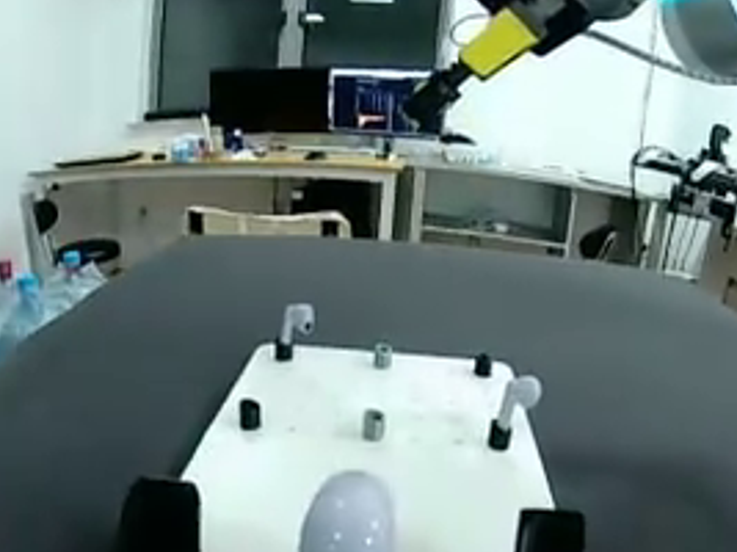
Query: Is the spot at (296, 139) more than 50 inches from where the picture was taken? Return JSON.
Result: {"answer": true}
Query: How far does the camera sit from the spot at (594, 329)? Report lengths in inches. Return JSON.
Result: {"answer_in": 18.1}
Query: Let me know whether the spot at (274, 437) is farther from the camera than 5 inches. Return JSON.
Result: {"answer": true}
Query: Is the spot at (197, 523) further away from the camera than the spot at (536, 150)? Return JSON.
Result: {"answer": false}
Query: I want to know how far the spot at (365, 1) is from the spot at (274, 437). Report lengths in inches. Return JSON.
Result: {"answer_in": 115.6}
